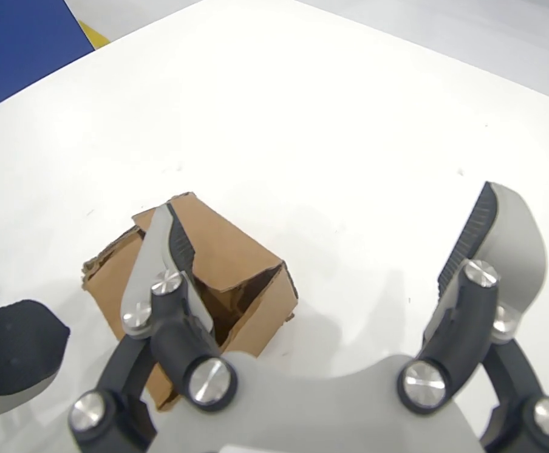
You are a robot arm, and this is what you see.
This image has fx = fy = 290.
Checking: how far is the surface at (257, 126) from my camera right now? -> 32.1 centimeters.
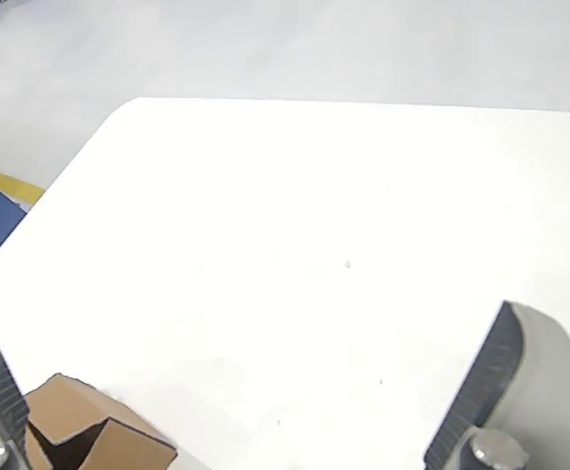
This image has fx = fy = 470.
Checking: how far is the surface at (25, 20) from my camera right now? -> 460.8 centimeters.
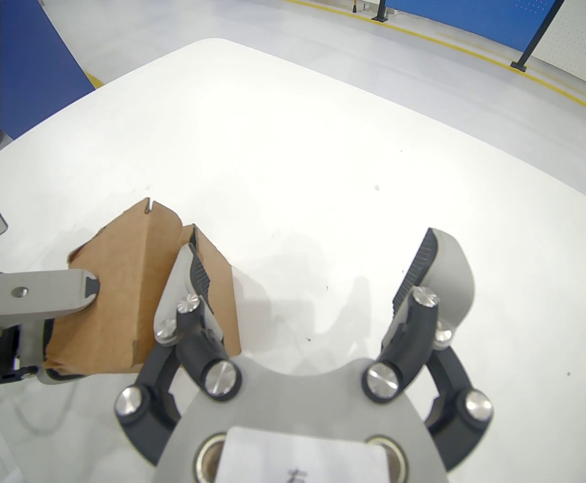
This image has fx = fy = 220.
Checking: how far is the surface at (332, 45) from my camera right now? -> 201.5 centimeters.
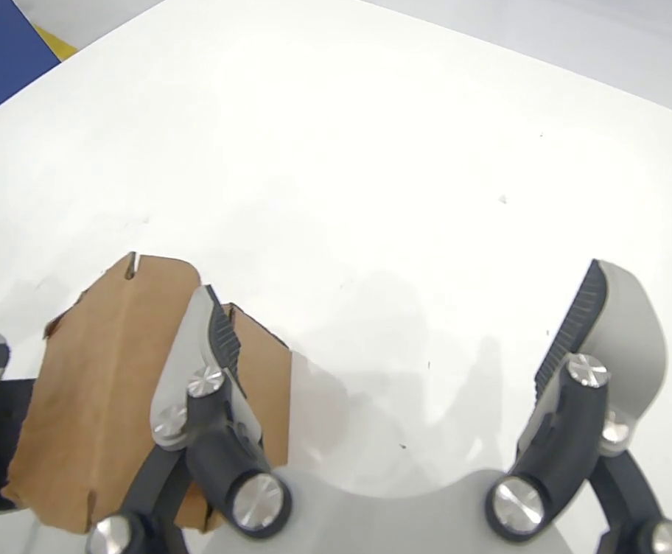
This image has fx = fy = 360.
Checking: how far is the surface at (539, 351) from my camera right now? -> 20.5 centimeters.
